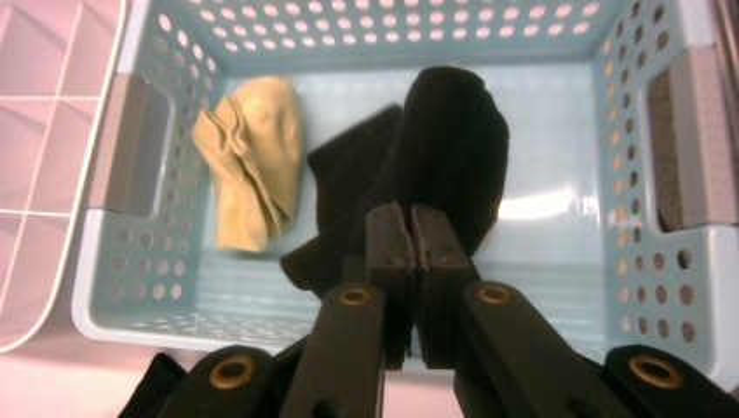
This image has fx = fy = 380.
(1) What's the camera's distance to the light blue perforated basket located at (349, 26) in cm?
Solution: Approx. 24.4 centimetres.
(2) Along whichever side is longest, how long is the tan sock located at (253, 164) in cm?
Solution: Approx. 10.1 centimetres.
(3) Can I get the width of the tan sock located at (253, 164) in cm?
Solution: Approx. 5.8 centimetres.
